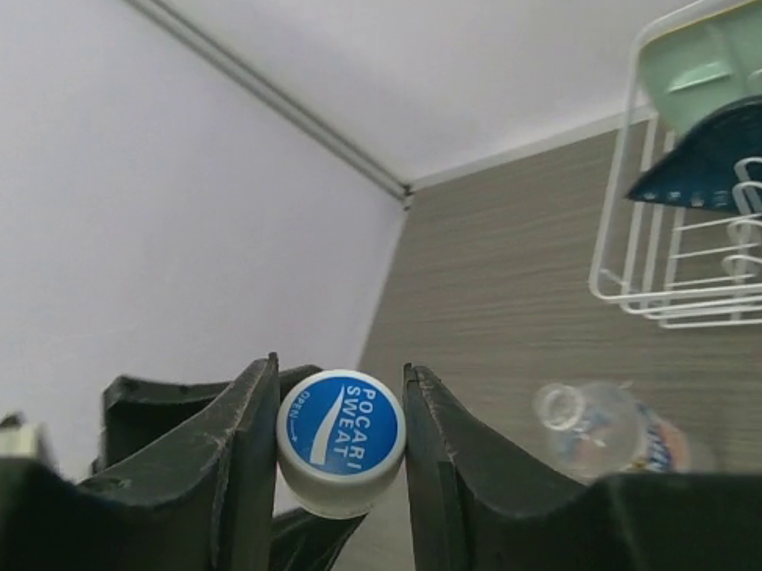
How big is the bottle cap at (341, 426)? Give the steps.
Real span ≈ 3.2 cm
Endpoints: (341, 371), (341, 518)
Span in pixels = 518 - 371 = 147 px
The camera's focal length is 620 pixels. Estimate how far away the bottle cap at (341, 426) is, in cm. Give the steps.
Depth = focal length × real span / span in pixels = 620 × 3.2 / 147 = 13.5 cm
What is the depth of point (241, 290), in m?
0.894
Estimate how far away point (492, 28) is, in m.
0.702
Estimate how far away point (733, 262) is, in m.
0.539
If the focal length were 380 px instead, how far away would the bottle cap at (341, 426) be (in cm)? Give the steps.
Depth = focal length × real span / span in pixels = 380 × 3.2 / 147 = 8.3 cm
